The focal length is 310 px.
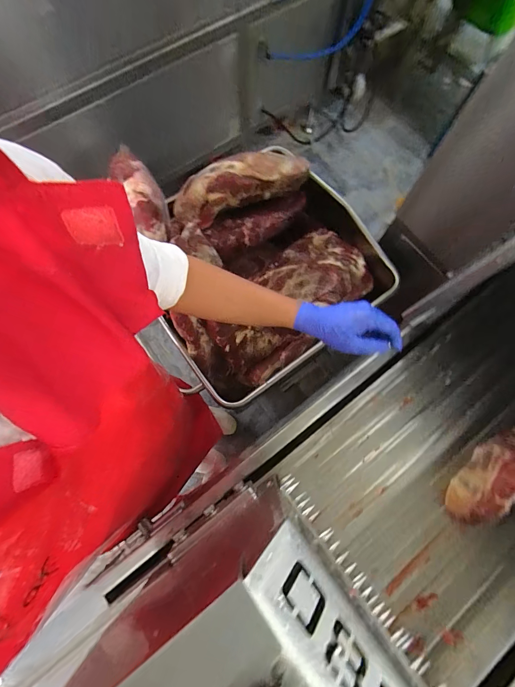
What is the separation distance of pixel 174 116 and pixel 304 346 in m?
1.215

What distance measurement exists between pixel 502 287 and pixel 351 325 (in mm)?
419

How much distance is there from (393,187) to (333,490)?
5.206 ft

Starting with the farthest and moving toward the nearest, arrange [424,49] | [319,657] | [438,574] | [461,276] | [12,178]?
[424,49] > [438,574] > [461,276] > [319,657] > [12,178]

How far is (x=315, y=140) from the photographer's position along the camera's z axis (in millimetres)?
1507

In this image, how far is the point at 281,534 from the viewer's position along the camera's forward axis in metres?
0.278

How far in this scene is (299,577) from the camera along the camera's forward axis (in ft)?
0.859

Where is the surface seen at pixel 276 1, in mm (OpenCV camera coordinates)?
(53, -922, 819)

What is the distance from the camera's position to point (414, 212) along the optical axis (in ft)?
2.660

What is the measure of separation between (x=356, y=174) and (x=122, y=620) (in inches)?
72.72

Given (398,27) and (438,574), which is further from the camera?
(398,27)

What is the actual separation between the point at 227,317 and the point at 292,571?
0.330 metres

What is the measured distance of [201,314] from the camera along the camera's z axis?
488 millimetres

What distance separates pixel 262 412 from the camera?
139.6 cm

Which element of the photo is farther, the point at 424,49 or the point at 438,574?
the point at 424,49

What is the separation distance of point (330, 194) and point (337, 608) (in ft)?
3.061

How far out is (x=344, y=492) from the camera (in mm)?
522

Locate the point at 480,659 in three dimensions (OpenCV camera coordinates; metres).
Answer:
(0.322, 0.454, 0.448)

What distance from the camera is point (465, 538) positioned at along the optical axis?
0.499 meters

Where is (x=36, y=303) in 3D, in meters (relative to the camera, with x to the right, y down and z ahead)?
(-0.138, -0.026, 0.198)

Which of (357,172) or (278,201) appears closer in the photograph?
(278,201)

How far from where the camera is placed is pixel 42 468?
0.217 meters

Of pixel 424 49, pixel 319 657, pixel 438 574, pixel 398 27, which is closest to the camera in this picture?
pixel 319 657
